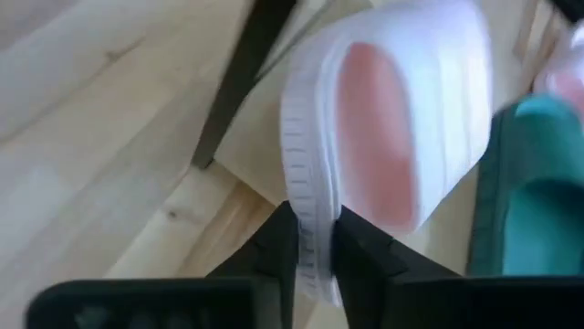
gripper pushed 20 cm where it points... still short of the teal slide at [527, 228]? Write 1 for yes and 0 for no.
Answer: 0
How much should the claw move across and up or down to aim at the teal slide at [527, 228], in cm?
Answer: 16.2 right; 6.5 down
